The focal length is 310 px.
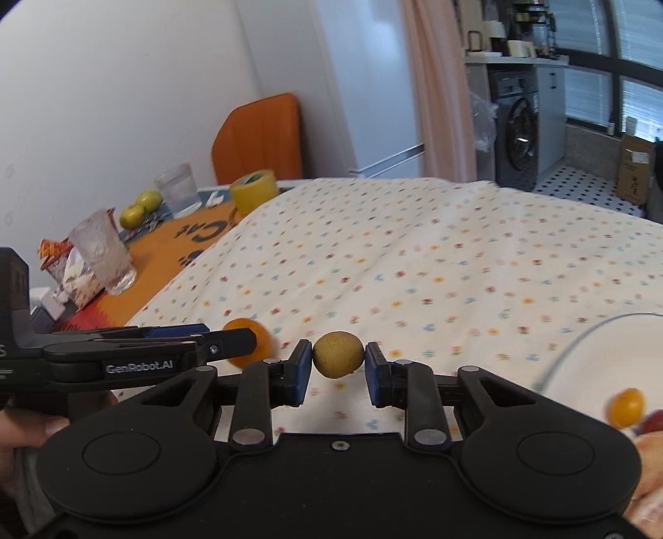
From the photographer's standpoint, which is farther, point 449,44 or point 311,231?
point 449,44

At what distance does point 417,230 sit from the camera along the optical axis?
32.5 centimetres

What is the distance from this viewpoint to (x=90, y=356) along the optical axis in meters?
0.104

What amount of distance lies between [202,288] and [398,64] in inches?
38.19

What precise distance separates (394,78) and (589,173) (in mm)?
2060

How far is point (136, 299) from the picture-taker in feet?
1.233

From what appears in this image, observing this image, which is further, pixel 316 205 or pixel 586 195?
pixel 586 195

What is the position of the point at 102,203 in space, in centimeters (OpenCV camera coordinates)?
(-94.7, -28.0, 92.6)

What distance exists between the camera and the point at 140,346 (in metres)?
0.125

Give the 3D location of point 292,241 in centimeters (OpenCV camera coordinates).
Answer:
(-6.2, -4.1, 38.4)

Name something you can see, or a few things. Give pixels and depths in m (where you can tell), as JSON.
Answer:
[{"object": "small orange fruit", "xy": [626, 407]}, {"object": "small brownish-yellow fruit", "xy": [338, 353], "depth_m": 0.130}, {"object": "white plate", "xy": [580, 365], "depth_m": 0.137}]

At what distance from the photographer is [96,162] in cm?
85.2

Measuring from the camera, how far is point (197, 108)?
1.032 meters

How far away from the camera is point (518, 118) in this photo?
133.4cm

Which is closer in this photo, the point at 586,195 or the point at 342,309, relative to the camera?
the point at 342,309

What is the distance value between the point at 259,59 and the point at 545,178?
1977 millimetres

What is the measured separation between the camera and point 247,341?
194 millimetres

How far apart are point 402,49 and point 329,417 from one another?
3.640ft
